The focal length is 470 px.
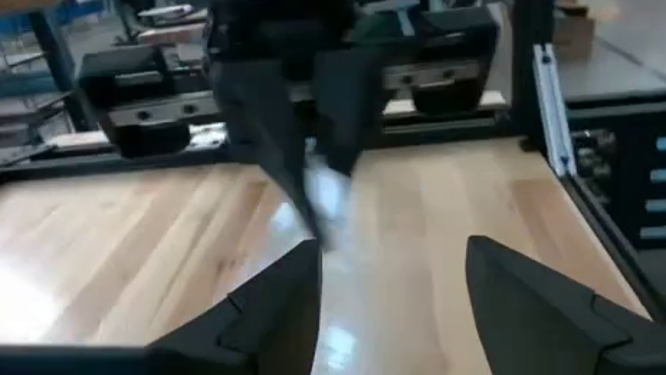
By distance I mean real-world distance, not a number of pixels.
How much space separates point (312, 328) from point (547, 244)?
1.166 feet

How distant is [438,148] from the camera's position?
589 mm

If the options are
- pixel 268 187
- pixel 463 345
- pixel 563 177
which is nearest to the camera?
pixel 463 345

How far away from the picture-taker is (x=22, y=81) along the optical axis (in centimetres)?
184.5

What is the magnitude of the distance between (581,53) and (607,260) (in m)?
3.568

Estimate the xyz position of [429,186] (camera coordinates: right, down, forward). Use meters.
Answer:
(0.106, -0.002, 0.506)

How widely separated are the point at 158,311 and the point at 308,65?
27.7 cm

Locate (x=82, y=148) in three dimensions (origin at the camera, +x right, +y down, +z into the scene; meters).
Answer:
(-0.386, -0.060, 0.735)

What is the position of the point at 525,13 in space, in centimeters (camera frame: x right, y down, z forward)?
(21.7, -19.6, 50.9)

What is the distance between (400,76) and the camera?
8.59 inches

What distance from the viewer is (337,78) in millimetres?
195

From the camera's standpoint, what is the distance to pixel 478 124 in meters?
0.587

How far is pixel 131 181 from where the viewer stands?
639 mm

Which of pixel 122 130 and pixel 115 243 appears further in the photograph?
pixel 115 243

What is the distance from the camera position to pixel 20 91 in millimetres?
1868

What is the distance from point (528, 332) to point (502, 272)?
1.2cm

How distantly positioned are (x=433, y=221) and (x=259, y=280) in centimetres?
38.1

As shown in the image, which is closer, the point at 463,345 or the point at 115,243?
the point at 463,345

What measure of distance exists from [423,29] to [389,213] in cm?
28.4

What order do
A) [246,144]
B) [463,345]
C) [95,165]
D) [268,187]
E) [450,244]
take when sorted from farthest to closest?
[95,165] → [268,187] → [450,244] → [463,345] → [246,144]

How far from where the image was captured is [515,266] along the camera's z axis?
0.085 metres

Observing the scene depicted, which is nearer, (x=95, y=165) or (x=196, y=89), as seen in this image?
(x=196, y=89)

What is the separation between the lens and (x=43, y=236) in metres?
0.538
